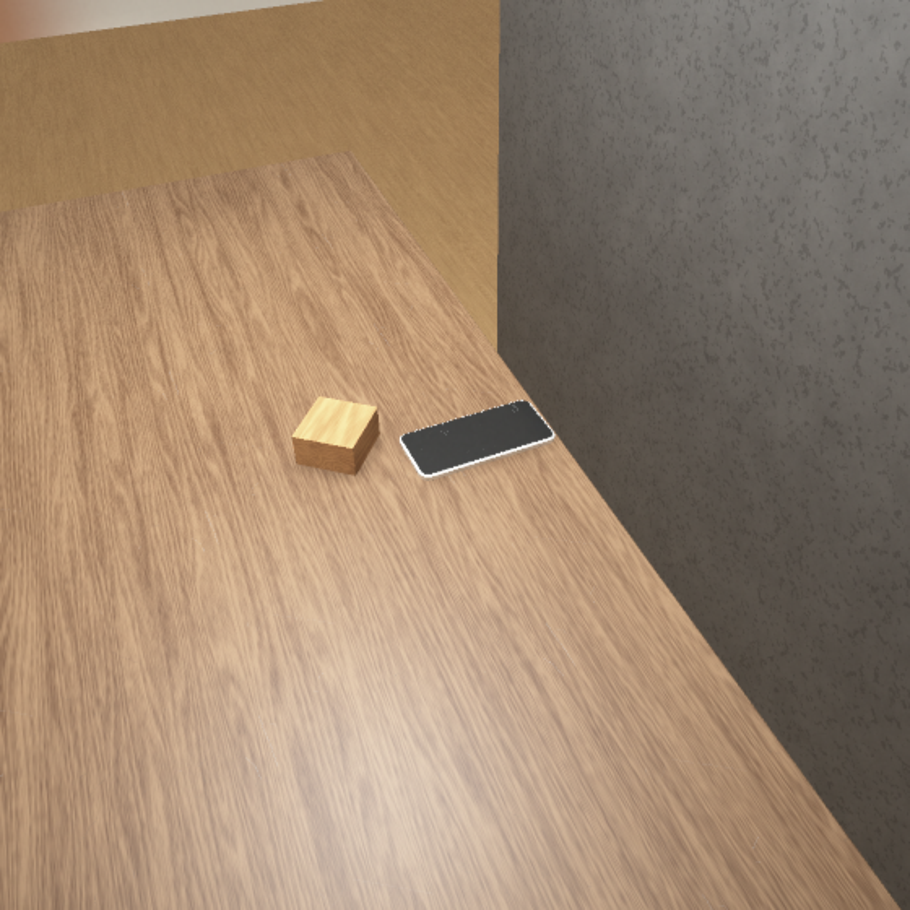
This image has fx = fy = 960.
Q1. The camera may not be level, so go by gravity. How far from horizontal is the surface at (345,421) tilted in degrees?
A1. 0 deg

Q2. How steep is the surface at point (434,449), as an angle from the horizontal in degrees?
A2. 0 deg

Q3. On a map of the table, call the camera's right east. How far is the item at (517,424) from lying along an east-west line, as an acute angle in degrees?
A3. 24 deg

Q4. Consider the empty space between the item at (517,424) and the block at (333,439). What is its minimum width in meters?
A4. 0.03 metres

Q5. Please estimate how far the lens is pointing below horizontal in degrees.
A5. 41 deg

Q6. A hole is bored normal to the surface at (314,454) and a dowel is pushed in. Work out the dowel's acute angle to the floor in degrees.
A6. 0 deg

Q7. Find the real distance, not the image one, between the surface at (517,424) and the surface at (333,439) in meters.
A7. 0.21 metres

